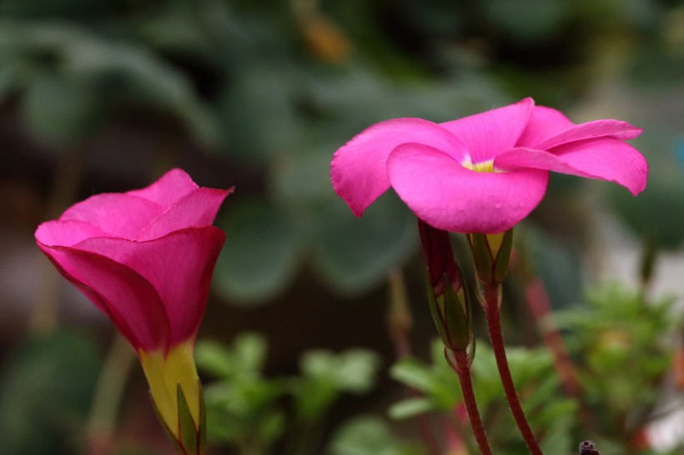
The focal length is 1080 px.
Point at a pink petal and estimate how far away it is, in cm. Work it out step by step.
Pixel: (462, 191)
Endpoints: (389, 174), (535, 206)
Span in the image = √((535 − 389)² + (206 − 174)²) = 149 px
Physical span ≈ 1.5 cm
Depth = focal length × physical span ÷ span in the image = 1080 × 1.5 ÷ 149 = 10.9 cm
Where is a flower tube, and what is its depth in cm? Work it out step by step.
Pixel: (148, 282)
Endpoints: (125, 194), (195, 452)
Span in the image = √((195 − 125)² + (452 − 194)²) = 267 px
Physical span ≈ 3.2 cm
Depth = focal length × physical span ÷ span in the image = 1080 × 3.2 ÷ 267 = 12.9 cm
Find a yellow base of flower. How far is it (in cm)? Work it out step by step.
Pixel: (170, 382)
Endpoints: (167, 352), (178, 438)
Span in the image = √((178 − 167)² + (438 − 352)²) = 87 px
Physical span ≈ 1.1 cm
Depth = focal length × physical span ÷ span in the image = 1080 × 1.1 ÷ 87 = 13.7 cm
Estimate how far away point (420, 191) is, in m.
0.111
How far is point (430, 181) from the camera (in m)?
0.112
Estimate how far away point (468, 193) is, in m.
0.110
